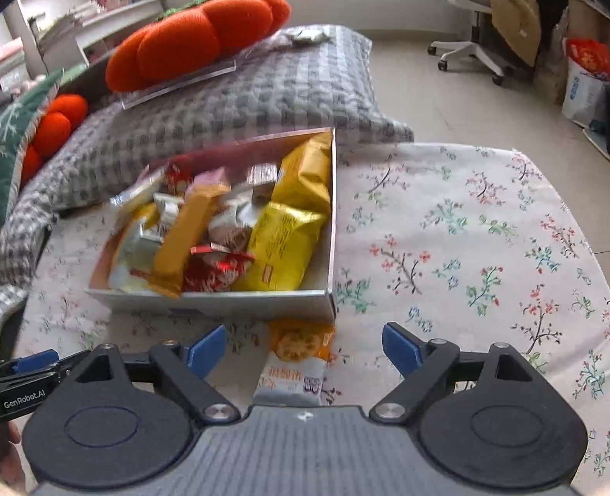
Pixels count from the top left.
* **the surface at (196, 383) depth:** 6.6 centimeters
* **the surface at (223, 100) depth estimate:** 34.4 centimeters
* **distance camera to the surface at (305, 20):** 155.6 centimeters
